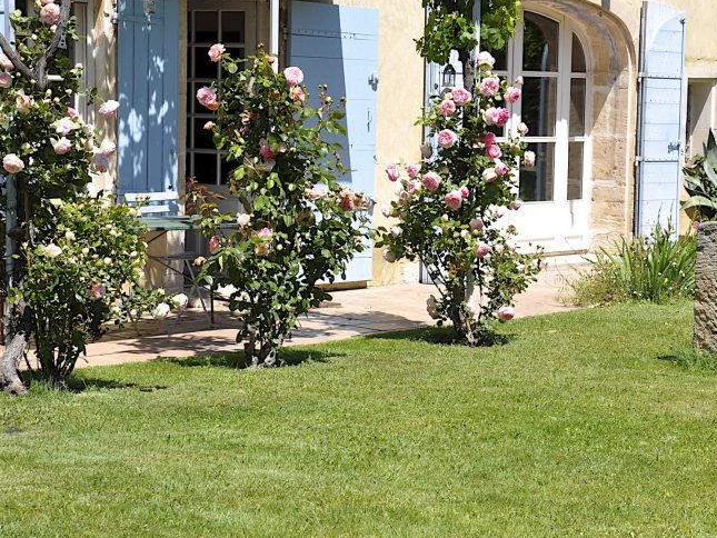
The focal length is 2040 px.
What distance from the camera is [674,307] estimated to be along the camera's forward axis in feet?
50.8

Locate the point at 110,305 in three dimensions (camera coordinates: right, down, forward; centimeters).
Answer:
(-119, 17, 980)

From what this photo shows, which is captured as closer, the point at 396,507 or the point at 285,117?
the point at 396,507

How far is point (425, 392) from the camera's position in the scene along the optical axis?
34.0ft

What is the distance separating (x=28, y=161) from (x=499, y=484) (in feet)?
10.2

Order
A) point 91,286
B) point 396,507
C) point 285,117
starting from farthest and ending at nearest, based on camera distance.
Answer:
point 285,117 → point 91,286 → point 396,507

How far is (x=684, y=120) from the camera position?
2080 centimetres

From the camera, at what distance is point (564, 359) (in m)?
12.1

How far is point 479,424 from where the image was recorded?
30.4ft

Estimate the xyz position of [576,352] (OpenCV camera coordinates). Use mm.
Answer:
(1330, 512, 12447)

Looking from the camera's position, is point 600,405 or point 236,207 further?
point 236,207

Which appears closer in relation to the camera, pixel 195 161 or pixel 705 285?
pixel 705 285

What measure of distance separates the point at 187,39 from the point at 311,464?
27.2 feet

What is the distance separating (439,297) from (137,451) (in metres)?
7.99

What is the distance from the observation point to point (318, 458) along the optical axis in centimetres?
823

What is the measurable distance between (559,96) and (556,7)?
1048 mm

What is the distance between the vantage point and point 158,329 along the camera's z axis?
44.2 feet

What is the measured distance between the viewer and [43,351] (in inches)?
388

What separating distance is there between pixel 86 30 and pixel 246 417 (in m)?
5.37

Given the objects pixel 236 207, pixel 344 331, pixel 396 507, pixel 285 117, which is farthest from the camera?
pixel 236 207

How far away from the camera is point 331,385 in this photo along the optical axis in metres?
10.5

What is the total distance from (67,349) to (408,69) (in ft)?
25.6

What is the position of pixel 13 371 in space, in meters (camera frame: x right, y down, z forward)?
(-1.65, 0.49, 9.74)
